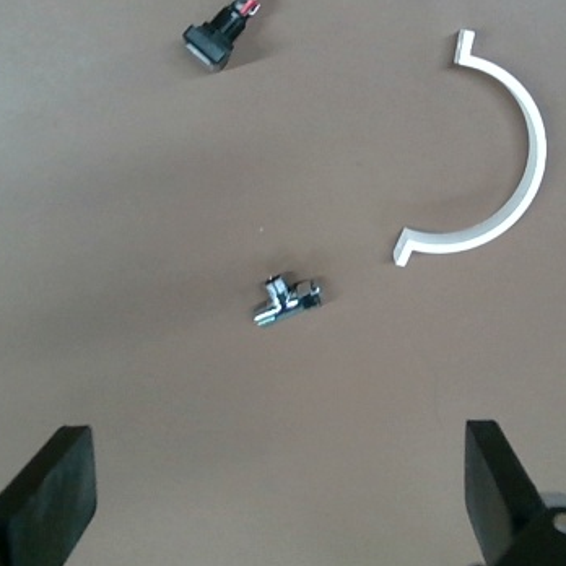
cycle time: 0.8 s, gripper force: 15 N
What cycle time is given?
The cycle time is 0.8 s.
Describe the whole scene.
Three small objects lie spread out on a plain brownish-grey surface: a shiny metal fitting near the middle, a white curved piece at the upper right, and a black part with a bit of red at the top edge. Two dark gripper fingers reach in from the bottom left and bottom right corners.
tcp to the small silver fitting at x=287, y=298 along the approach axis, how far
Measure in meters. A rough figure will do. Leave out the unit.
0.37
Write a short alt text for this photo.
A robot gripper's view of a few small parts scattered on a plain brownish surface.
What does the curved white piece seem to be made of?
It looks like it is made of white plastic.
